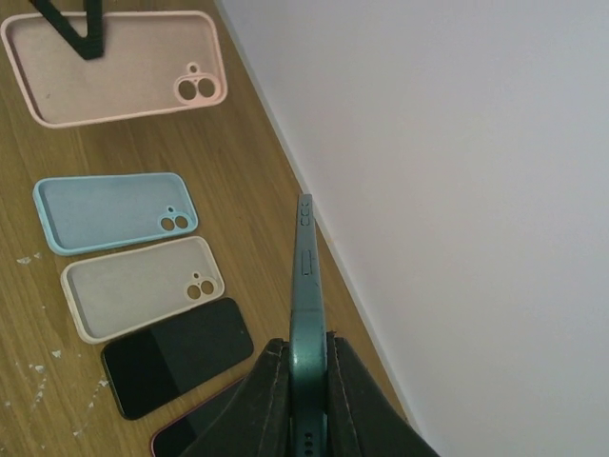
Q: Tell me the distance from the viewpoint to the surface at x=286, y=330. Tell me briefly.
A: Around 47.2 centimeters.
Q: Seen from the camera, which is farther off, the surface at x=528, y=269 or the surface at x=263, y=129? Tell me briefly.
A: The surface at x=263, y=129 is more distant.
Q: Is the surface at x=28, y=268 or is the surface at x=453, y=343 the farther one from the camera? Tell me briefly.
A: The more distant is the surface at x=453, y=343.
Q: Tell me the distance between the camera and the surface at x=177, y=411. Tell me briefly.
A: That's 34.9 centimeters.
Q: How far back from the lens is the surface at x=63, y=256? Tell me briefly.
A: Maybe 33.6 centimeters.
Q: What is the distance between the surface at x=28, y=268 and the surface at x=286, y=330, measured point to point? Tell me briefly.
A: ~28.1 centimeters
